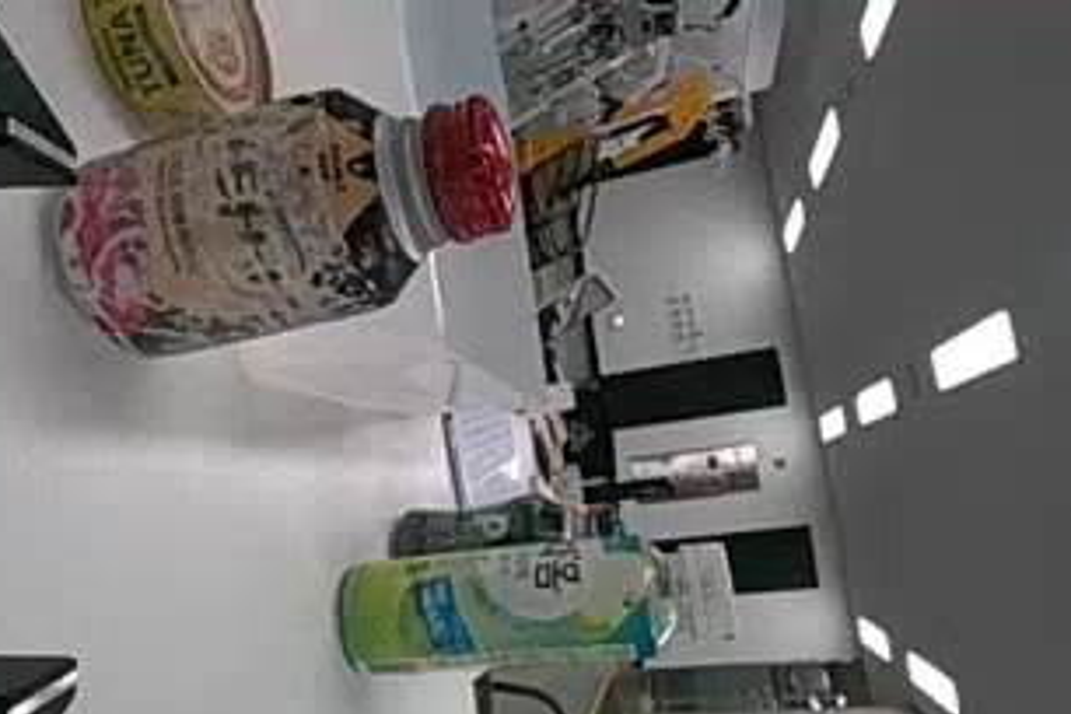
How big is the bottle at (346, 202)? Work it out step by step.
Actual span ≈ 13.5 cm
Edges: (62, 259), (512, 169)
Span in pixels = √((512 - 62)² + (259 - 169)²) = 459 px
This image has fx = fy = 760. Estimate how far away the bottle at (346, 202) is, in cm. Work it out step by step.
Depth = focal length × actual span / span in pixels = 760 × 13.5 / 459 = 22.4 cm
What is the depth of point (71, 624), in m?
0.215
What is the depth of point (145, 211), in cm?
21.0
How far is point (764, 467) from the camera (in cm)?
619.1
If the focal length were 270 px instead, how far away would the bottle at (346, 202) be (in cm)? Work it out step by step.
Depth = focal length × actual span / span in pixels = 270 × 13.5 / 459 = 7.9 cm
